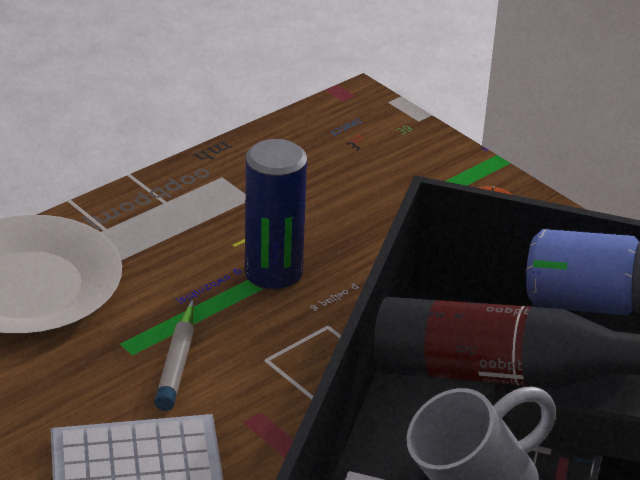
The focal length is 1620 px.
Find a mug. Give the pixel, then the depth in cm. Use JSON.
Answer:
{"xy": [465, 428], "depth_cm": 115.4}

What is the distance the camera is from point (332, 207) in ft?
5.137

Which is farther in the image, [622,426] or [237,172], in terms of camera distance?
[237,172]

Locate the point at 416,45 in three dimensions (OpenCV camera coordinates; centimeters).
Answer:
(18.2, -36.6, 304.8)

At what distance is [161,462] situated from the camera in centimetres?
126.3

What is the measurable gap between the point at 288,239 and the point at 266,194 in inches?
2.10

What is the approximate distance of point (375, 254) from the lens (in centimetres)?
150.9

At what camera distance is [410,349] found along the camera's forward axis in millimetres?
1231

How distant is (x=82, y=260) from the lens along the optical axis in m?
1.473

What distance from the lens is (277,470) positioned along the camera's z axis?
4.201 ft

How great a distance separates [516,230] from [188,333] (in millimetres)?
296

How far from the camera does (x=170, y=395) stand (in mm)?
1324

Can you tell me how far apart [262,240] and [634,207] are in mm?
591

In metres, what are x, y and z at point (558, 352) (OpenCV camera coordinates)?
(0.176, 0.083, 1.194)

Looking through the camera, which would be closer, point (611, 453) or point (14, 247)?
point (611, 453)

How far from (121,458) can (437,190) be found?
0.359 meters

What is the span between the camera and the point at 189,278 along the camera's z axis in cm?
147.0

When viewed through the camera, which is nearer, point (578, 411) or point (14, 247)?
point (578, 411)
